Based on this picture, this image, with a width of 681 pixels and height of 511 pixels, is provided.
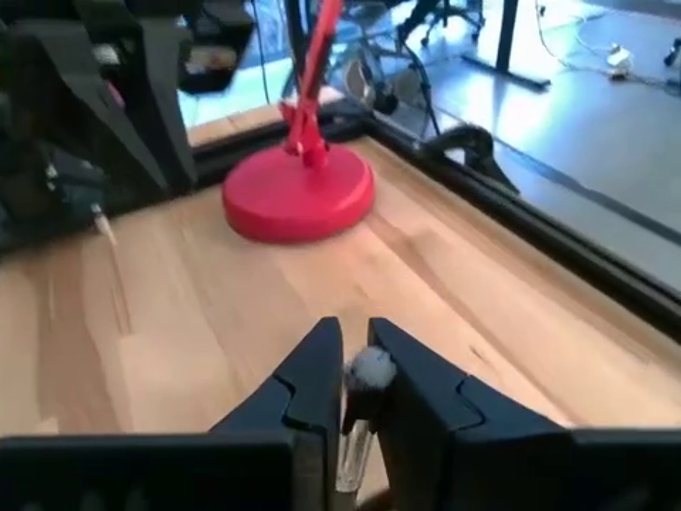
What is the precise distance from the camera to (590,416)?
26.2 centimetres

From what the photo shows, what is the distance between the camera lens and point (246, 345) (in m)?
0.317

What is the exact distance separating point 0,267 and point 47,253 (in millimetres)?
41

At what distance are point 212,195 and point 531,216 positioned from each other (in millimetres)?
307

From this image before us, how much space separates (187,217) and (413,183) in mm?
226

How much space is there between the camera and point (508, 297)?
33.6 centimetres

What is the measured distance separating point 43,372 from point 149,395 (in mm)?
87

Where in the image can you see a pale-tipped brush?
(361, 405)

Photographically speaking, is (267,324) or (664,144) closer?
(267,324)

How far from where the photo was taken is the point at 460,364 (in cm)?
29.5

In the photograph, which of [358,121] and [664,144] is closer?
[358,121]

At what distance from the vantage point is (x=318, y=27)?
414 mm

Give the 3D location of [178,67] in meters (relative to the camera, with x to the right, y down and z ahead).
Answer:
(-0.080, -0.092, 0.221)

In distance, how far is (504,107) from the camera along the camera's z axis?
2.596 metres

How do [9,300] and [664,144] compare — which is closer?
[9,300]

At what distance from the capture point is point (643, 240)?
1661 millimetres

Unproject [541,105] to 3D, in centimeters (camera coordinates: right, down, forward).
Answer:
(109.0, -81.7, 256.9)

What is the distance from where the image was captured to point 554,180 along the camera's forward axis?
1.985 meters
